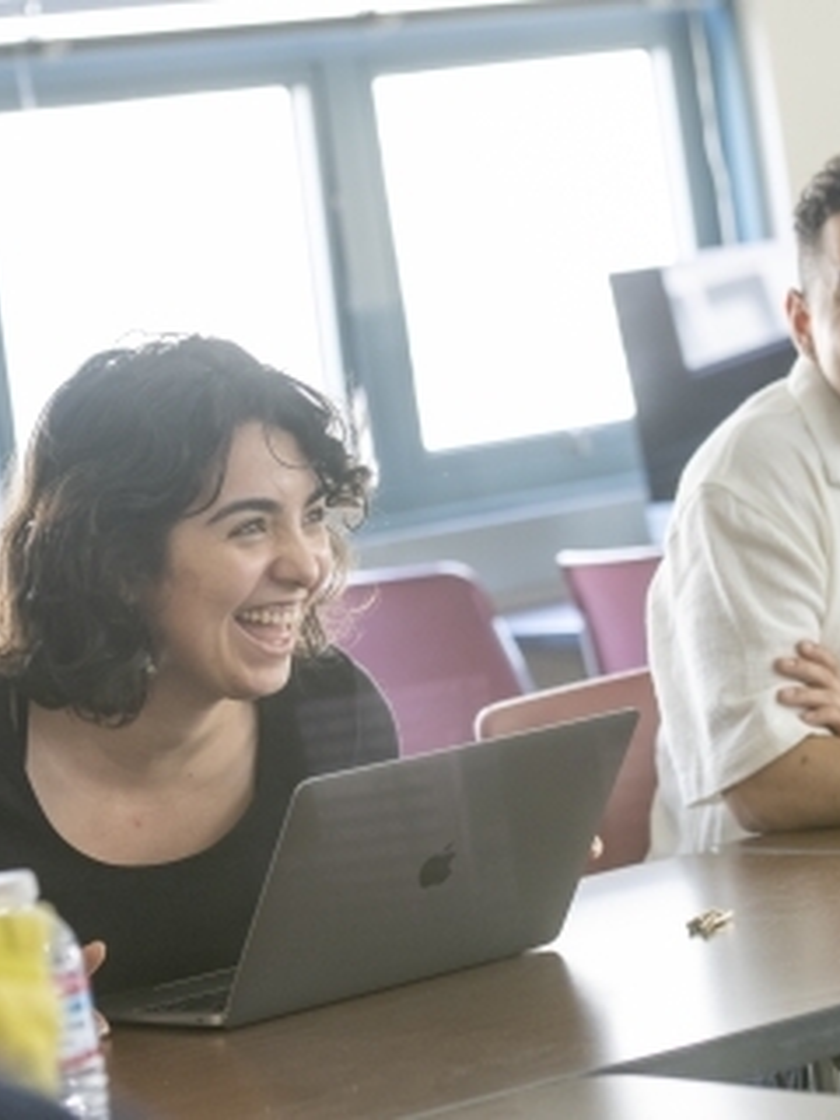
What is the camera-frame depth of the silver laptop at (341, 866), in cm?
192.6
